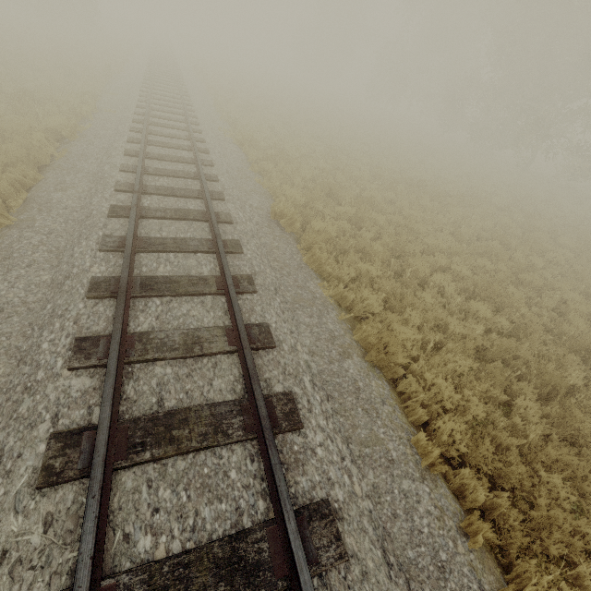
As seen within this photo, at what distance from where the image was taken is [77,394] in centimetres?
321

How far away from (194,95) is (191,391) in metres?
20.1

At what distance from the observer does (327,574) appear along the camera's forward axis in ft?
8.38

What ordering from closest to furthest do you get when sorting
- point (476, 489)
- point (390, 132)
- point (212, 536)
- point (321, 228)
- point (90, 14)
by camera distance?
point (212, 536)
point (476, 489)
point (321, 228)
point (390, 132)
point (90, 14)

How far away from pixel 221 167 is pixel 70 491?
9095mm

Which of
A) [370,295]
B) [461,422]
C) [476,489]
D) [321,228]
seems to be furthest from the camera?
[321,228]

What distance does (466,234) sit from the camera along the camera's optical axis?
36.2 feet

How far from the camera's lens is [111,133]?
9977 mm

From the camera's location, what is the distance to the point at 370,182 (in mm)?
13867

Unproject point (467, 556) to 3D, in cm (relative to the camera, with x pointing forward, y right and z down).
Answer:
(307, 179, 271)

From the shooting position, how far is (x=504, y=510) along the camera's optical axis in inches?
147

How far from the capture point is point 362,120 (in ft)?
96.2

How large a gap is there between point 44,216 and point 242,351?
4.98 m

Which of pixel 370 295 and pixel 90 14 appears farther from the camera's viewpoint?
pixel 90 14

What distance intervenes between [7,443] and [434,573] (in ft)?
13.9

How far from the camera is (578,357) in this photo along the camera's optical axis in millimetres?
6473

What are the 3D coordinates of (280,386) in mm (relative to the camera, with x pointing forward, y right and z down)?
(3865, -199, 1190)

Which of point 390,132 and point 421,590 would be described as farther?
point 390,132

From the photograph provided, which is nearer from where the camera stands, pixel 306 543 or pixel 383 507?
pixel 306 543

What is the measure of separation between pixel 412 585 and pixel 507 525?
1.70 metres

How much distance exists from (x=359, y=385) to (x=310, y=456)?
1.41 m

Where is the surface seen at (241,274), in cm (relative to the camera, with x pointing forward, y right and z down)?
(539, -99, -38)
